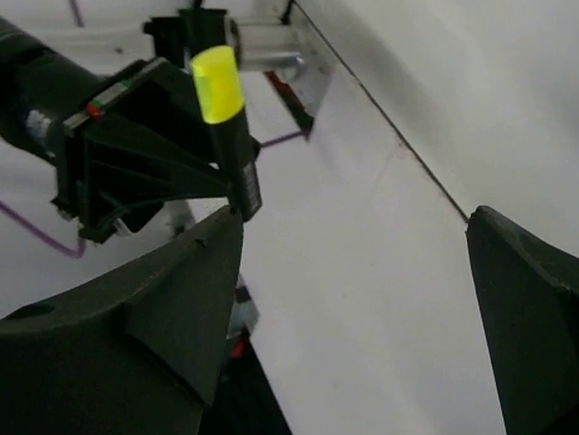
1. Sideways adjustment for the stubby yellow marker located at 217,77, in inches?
left 2.7
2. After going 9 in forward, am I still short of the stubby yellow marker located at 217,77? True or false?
false
